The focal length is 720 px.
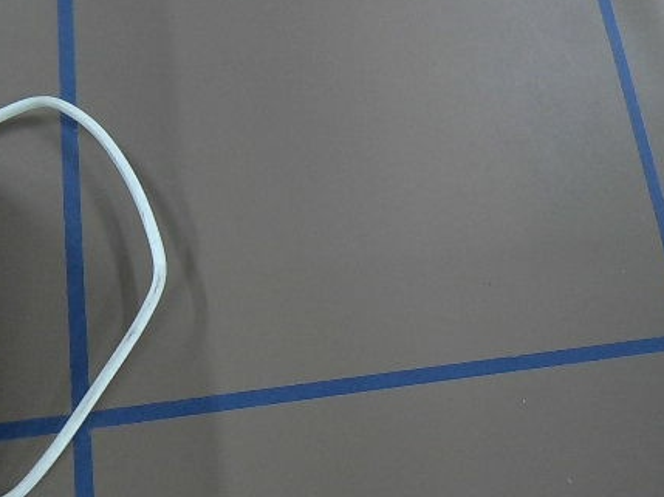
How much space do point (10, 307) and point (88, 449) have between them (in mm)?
98

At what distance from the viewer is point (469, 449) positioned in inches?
17.55

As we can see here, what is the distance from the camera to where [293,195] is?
1.580 feet

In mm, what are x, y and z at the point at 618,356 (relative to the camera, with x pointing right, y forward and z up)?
(194, 474, -73)

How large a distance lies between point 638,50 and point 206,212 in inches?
13.91

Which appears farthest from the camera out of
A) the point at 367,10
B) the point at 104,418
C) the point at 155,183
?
the point at 367,10

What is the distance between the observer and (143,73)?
494 millimetres

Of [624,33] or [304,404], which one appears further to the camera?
[624,33]

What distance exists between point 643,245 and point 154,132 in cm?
34.7

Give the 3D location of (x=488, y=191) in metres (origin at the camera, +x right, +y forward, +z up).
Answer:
(0.110, 0.499, 0.040)

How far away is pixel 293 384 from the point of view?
17.56 inches

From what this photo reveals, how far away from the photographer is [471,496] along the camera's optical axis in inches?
17.22

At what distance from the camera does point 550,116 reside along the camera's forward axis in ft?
1.71

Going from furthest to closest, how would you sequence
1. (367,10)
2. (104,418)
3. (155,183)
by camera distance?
(367,10) > (155,183) > (104,418)

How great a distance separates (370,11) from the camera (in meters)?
0.53

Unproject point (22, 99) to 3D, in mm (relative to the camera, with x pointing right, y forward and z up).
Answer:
(-199, 480, 96)

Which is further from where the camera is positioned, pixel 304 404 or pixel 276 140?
pixel 276 140

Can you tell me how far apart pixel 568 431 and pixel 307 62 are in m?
0.31

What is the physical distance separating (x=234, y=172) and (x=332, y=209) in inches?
2.70

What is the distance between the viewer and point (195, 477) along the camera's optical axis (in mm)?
424

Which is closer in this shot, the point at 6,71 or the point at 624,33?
the point at 6,71

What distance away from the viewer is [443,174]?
1.637 feet

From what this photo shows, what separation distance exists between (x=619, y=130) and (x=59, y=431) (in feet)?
1.41
